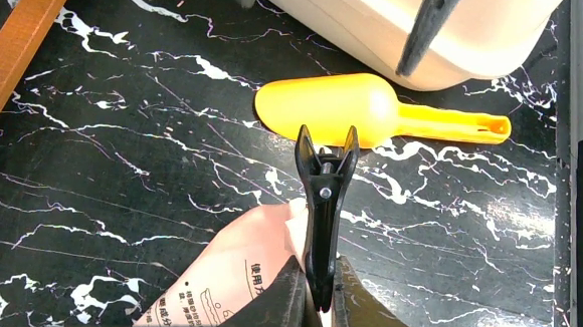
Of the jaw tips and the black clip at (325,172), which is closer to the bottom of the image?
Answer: the jaw tips
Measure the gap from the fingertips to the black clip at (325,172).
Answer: 3.6 cm
